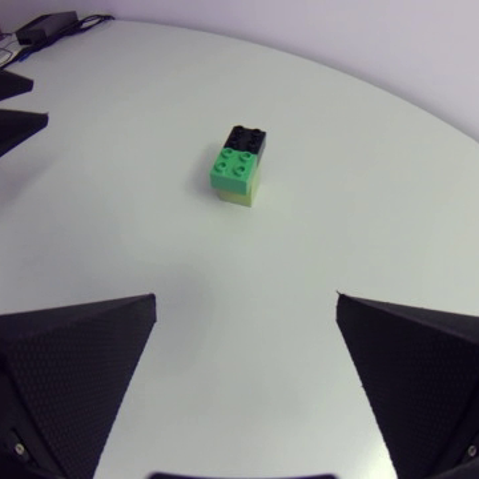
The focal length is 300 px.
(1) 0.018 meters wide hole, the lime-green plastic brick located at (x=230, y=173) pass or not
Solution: no
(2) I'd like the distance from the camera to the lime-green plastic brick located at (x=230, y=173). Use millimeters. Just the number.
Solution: 247
